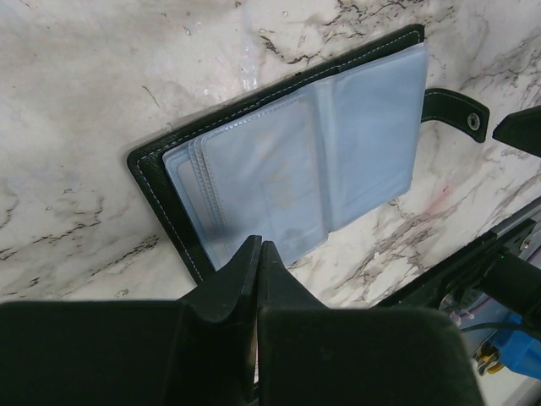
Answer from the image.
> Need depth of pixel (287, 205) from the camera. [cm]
17 centimeters
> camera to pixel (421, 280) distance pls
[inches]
14 inches
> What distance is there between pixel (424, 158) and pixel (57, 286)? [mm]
234 millimeters
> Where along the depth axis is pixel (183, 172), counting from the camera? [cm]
13 centimeters
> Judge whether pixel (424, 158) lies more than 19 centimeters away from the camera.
yep
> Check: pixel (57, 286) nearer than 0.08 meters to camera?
nope
